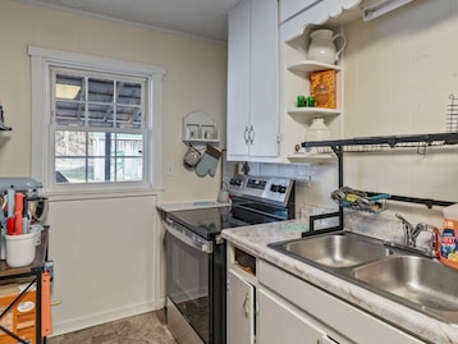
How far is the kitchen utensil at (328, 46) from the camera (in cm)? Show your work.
Edge pixels: (307, 46), (345, 46)
Actual span ≈ 22.1 cm
Span in pixels = 345 - 307 = 38 px
Focal length ≈ 320 px
Distance = focal length * actual span / span in pixels = 320 * 22.1 / 38 = 186.1 cm
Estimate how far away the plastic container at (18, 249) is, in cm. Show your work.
Edge pixels: (20, 234), (20, 267)
Actual span ≈ 14.3 cm
Span in pixels = 267 - 234 = 33 px
Distance = focal length * actual span / span in pixels = 320 * 14.3 / 33 = 138.7 cm
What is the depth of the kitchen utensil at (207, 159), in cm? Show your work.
Edge pixels: (216, 148), (200, 177)
Actual span ≈ 31.3 cm
Span in pixels = sqrt((216 - 200)^2 + (177 - 148)^2) = 33 px
Distance = focal length * actual span / span in pixels = 320 * 31.3 / 33 = 303.5 cm
